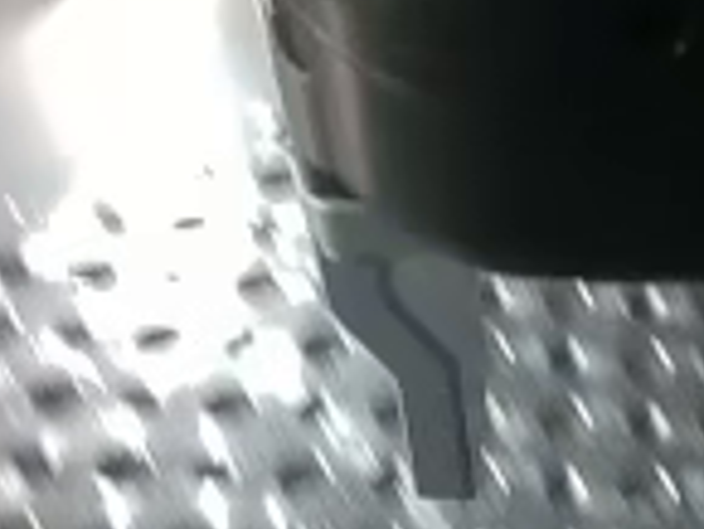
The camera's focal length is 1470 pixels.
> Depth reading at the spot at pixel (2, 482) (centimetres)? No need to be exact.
25 cm.
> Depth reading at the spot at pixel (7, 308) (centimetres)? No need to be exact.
28 cm.
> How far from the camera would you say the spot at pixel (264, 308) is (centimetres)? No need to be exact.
28 cm.
